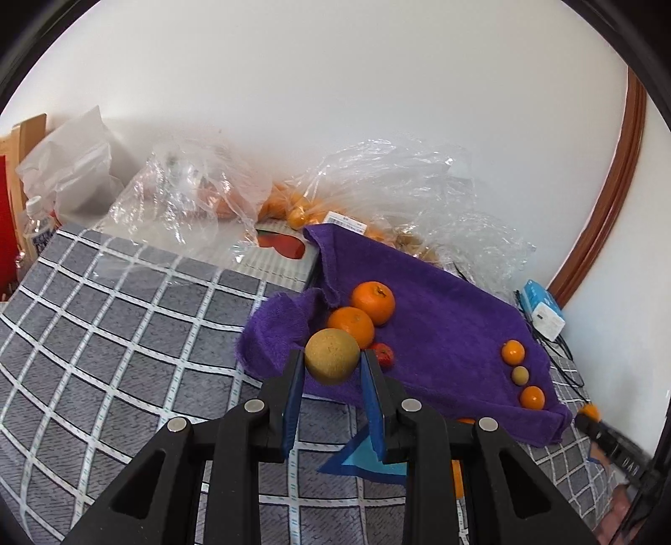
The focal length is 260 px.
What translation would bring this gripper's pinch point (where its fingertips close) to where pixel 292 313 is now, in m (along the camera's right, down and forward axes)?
(-0.025, -0.020, 0.035)

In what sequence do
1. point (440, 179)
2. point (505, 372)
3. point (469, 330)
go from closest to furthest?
point (505, 372)
point (469, 330)
point (440, 179)

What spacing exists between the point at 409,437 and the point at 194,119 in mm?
498

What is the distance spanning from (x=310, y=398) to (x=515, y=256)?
424mm

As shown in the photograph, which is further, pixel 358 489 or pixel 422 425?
pixel 358 489

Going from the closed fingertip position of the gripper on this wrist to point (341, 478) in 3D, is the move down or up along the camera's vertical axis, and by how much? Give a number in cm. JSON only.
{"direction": "down", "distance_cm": 8.1}

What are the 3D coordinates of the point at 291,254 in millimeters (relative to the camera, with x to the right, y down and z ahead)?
(-48, -44, 303)

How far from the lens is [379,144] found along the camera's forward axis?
1.050 feet

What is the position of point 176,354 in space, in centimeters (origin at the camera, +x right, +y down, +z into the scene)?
(-10.8, 4.4, 15.3)

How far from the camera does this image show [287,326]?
0.159m

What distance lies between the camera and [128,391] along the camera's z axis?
0.117m

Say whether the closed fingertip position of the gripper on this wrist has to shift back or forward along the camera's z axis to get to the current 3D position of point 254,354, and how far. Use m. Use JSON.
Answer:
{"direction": "forward", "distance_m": 0.029}

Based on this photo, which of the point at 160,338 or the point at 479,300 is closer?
the point at 160,338

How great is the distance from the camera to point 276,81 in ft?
0.983

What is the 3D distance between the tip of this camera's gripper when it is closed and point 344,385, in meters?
0.042

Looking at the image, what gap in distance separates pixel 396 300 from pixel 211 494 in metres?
0.275

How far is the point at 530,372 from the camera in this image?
261 mm

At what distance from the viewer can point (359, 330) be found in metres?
0.196

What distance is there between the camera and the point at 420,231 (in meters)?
0.385

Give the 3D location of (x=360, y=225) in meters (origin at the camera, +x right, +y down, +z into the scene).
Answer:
(0.039, -0.090, 0.343)

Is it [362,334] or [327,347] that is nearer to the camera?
[327,347]

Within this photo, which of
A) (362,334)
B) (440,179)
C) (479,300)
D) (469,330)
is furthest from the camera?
(440,179)

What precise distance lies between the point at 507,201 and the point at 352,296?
1.389ft

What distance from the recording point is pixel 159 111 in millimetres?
302

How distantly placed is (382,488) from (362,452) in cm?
3.0

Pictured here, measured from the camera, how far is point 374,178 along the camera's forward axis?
0.362m

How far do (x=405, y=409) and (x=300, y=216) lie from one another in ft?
1.022
